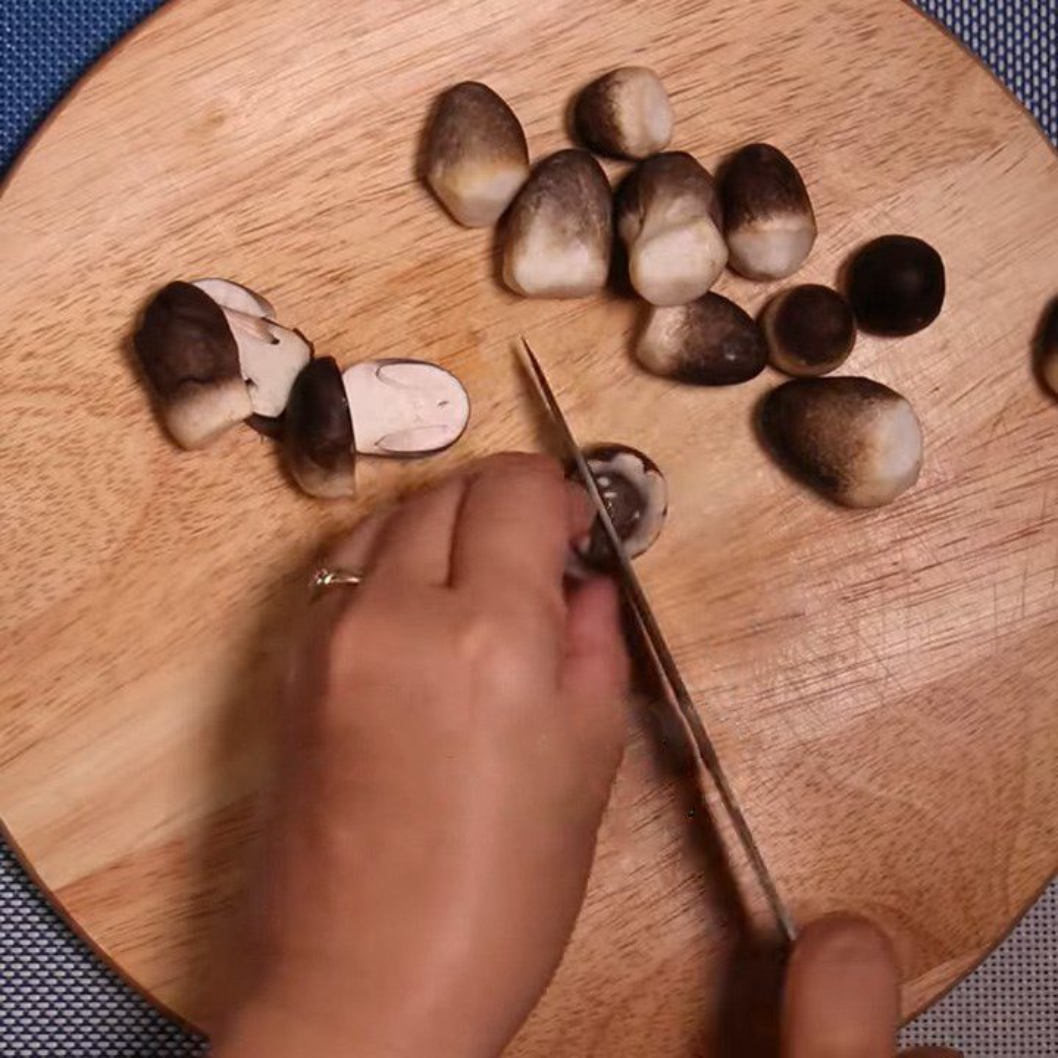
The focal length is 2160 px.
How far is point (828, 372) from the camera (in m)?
0.59
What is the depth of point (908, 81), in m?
0.59
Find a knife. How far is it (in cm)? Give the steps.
Pixel: (667, 660)
Opposite edges: (522, 338), (791, 942)
Span in pixels = √((791 − 522)² + (942 − 338)²) = 661 px
Actual span ≈ 17.5 cm
Distance = focal length × actual span ÷ span in pixels = 2160 × 17.5 ÷ 661 = 57.2 cm
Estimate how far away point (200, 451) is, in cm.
57.1
